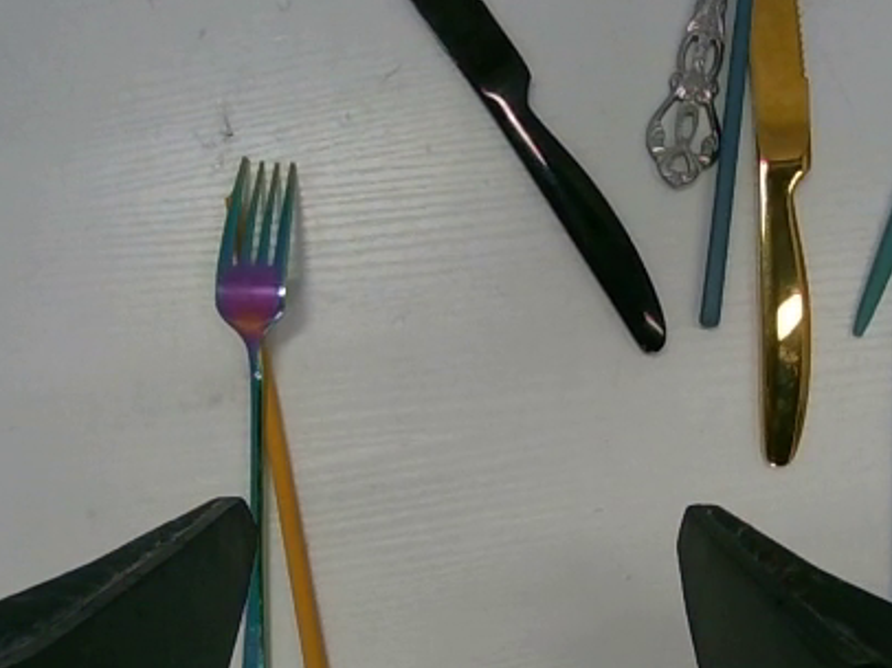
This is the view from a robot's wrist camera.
From the camera's view, does putting your hand on the right side of the black knife at (488, 58) and pushing move the black knife at (488, 58) toward the gold knife at (776, 40)?
[a] no
[b] yes
[a]

If I put my fingers on the left side of the gold knife at (776, 40), from the camera's view, are they between the gold knife at (776, 40) and the black knife at (488, 58)?
[a] yes
[b] no
[a]

